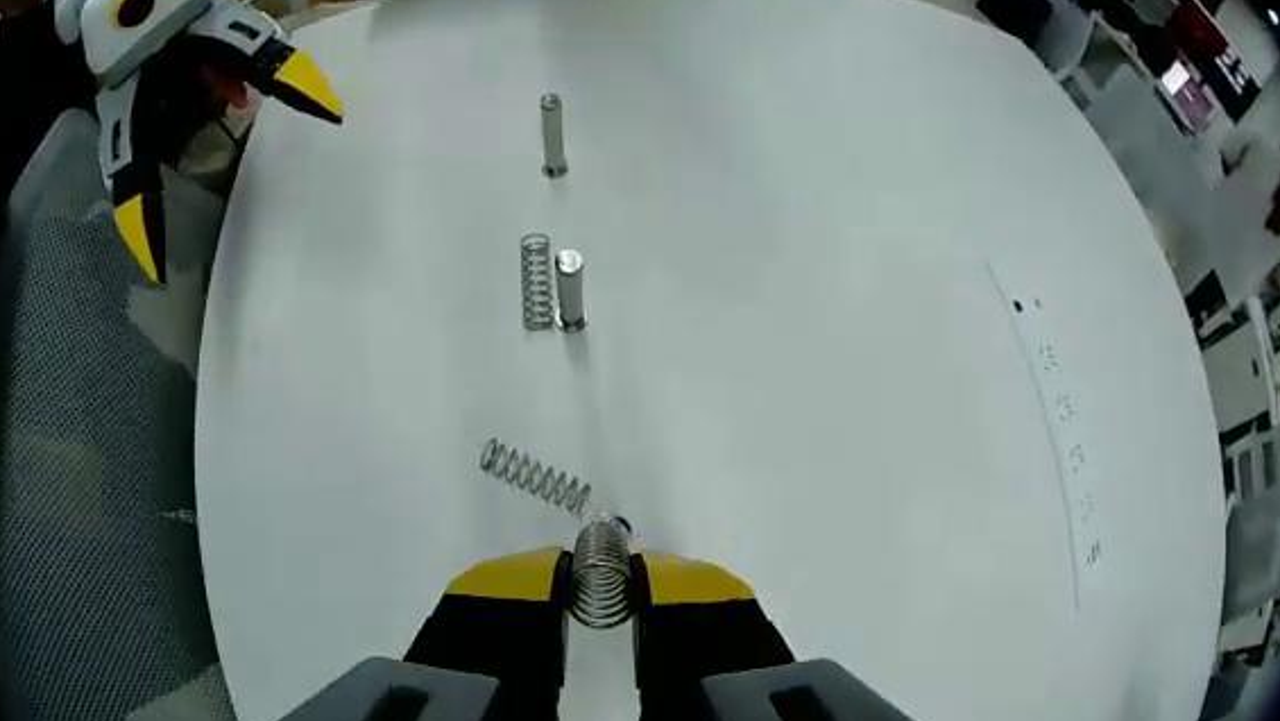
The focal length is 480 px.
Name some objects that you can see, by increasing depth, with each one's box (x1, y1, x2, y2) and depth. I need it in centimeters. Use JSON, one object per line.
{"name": "silver metal pin", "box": [555, 249, 587, 331], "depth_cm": 19.5}
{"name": "silver metal pin", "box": [539, 93, 569, 179], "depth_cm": 28.1}

